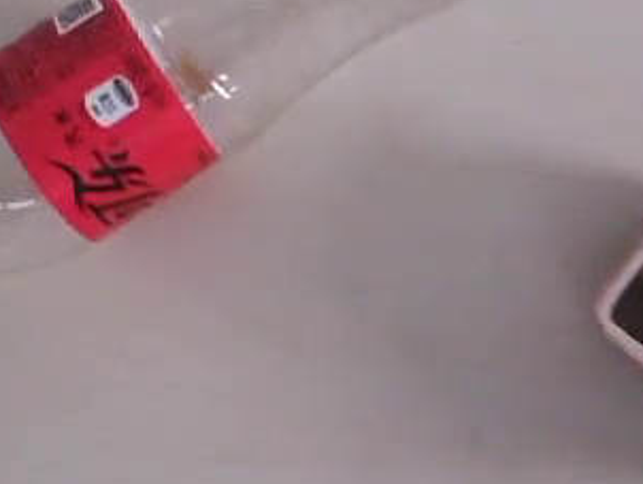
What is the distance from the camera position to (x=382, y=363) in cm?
33.1

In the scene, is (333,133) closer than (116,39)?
No

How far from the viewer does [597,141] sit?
332mm

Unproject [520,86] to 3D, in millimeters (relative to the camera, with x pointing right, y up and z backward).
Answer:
(64, 50, -333)

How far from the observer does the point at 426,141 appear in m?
0.334

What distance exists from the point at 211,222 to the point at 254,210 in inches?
0.56

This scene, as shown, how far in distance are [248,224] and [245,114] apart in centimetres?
3.6

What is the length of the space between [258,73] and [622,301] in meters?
0.133

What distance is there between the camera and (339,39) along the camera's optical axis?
1.105 ft

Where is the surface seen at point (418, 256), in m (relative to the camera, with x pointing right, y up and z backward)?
(0.030, -0.005, -0.332)

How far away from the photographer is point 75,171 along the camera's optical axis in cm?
28.3

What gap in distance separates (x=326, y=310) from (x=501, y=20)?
10.8cm

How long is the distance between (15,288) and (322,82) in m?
0.118

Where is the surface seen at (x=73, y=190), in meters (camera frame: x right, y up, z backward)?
(-0.068, 0.014, -0.284)

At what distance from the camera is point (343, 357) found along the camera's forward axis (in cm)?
33.1

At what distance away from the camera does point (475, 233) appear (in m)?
0.332

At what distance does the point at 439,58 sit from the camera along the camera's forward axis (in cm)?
33.5

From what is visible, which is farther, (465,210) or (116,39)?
(465,210)

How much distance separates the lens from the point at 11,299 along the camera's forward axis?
337 mm

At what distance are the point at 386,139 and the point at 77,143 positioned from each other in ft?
0.335
